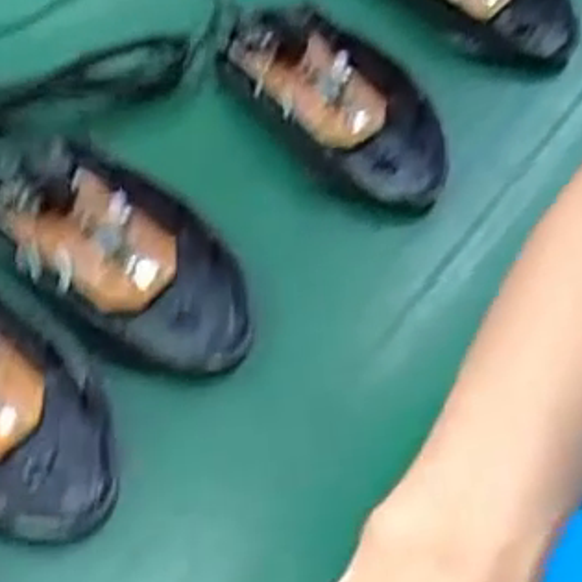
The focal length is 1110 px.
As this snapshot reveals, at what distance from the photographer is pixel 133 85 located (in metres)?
0.457

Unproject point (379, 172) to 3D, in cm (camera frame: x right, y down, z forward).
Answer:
(3.7, -4.9, 45.7)

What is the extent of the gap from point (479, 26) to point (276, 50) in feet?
0.332

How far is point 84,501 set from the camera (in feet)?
1.200

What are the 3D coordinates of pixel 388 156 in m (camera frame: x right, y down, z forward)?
(0.041, -0.057, 0.462)

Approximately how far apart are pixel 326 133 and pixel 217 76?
52 millimetres

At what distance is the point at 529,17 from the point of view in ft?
1.681

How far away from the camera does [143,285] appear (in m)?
0.405

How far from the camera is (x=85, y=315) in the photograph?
1.312 ft

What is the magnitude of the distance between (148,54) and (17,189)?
89mm

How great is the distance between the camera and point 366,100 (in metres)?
0.467

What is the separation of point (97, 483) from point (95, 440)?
0.049ft

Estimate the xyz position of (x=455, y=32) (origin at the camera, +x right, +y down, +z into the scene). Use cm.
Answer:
(7.5, -11.7, 49.8)

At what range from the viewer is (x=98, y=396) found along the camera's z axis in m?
0.387

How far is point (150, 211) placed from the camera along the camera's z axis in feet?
1.374

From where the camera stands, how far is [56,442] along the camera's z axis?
1.227 feet

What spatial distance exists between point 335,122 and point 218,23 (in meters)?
0.068
